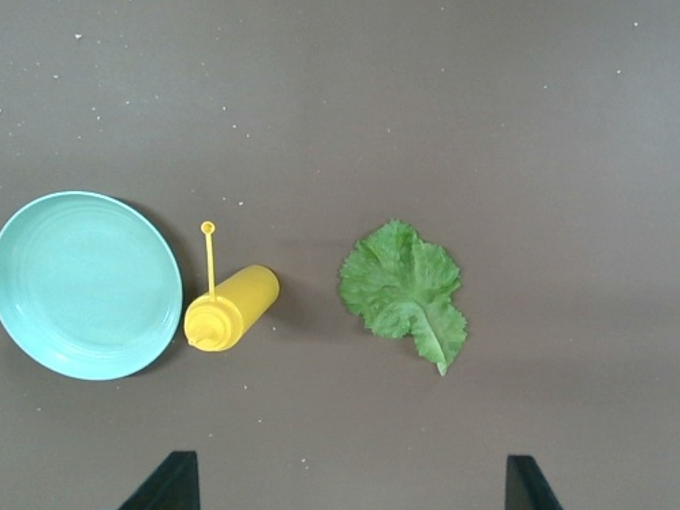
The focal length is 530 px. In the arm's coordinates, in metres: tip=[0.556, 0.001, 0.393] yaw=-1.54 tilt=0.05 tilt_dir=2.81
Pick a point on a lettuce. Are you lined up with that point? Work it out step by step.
Lettuce: at (398, 280)
Going straight down, the gripper lands at: (384, 273)
Gap right in the image ~ 0.015 m
Gap up in the image ~ -0.007 m
Image right, in the arm's axes = (cos(yaw), sin(yaw)) = (cos(-1.54), sin(-1.54)) = (0.031, -1.000)
Image up, in the arm's axes = (-sin(yaw), cos(yaw)) = (1.000, 0.031)
Move = gap right * image right + gap up * image up = 0.015 * (0.031, -1.000) + (-0.007) * (1.000, 0.031) = (-0.007, -0.015) m
New position = tip + move = (0.556, 0.001) + (-0.007, -0.015) = (0.549, -0.014) m
Length of the move = sqrt((-0.007)**2 + (-0.015)**2) = 0.017 m
Lined up (within 0.02 m)? 0.017 < 0.02, so yes
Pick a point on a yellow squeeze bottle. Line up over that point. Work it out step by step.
Yellow squeeze bottle: at (223, 314)
Going straight down, the gripper lands at: (384, 273)
Gap right in the image ~ -0.123 m
Gap up in the image ~ -0.009 m
Image right, in the arm's axes = (cos(yaw), sin(yaw)) = (cos(-1.54), sin(-1.54)) = (0.031, -1.000)
Image up, in the arm's axes = (-sin(yaw), cos(yaw)) = (1.000, 0.031)
Move = gap right * image right + gap up * image up = -0.123 * (0.031, -1.000) + (-0.009) * (1.000, 0.031) = (-0.013, 0.123) m
New position = tip + move = (0.556, 0.001) + (-0.013, 0.123) = (0.543, 0.124) m
Length of the move = sqrt((-0.013)**2 + 0.123**2) = 0.124 m
Lined up before moving (within 0.02 m)? 0.124 >= 0.02, so no
